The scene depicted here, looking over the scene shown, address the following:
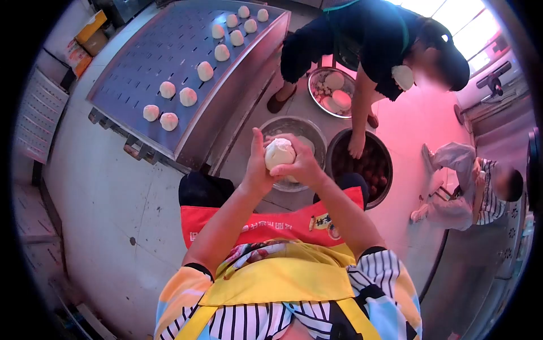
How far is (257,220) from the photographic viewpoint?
1.768 ft

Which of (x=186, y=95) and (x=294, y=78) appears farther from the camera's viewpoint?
(x=294, y=78)

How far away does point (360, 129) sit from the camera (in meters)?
0.739

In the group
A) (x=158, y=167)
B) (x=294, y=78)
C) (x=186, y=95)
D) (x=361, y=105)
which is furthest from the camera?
(x=158, y=167)

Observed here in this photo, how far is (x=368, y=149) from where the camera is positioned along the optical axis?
36.36 inches

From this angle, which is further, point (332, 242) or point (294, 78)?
point (294, 78)

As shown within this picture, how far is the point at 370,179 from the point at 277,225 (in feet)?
2.077

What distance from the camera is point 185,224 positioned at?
42.7 cm

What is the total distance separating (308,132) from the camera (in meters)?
0.910

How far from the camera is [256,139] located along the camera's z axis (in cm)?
33.4

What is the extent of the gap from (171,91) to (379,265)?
0.829 meters

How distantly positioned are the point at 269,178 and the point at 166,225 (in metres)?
0.774

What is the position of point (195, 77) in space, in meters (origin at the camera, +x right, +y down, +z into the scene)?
(-0.333, -0.385, 0.585)

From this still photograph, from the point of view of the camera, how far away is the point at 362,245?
31.6 centimetres

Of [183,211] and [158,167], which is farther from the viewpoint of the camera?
[158,167]

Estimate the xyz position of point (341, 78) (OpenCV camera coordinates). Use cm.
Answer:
(43.2, -62.5, 99.1)

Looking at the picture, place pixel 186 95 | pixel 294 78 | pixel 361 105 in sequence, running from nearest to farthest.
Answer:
pixel 186 95
pixel 361 105
pixel 294 78

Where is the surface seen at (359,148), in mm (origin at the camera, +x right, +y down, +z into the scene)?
(412, -114, 798)

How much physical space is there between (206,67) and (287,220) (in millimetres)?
631

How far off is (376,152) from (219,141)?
857 millimetres

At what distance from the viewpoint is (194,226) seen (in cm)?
43.2

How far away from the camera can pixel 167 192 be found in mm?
793

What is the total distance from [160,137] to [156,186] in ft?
1.379
